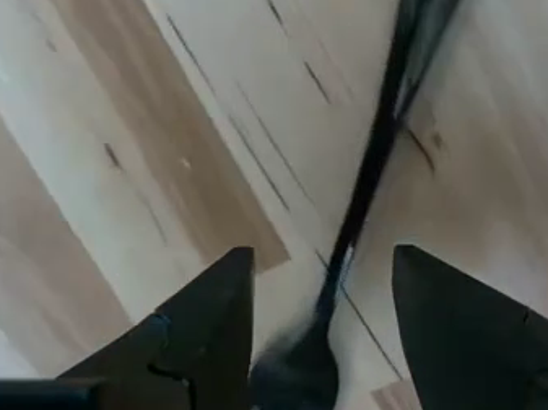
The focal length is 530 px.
(1) Where does the dark fork at 382,161 sit laterally compared with the fingertips?
Solution: 0.013 meters to the right
(2) Give the along-axis distance from the fingertip plane to the dark fork at 382,161.
Solution: 0.016 meters
(3) How far vertically does the dark fork at 382,161 sit from the gripper's forward line, in the gripper's own frame?
Solution: 0.019 meters up
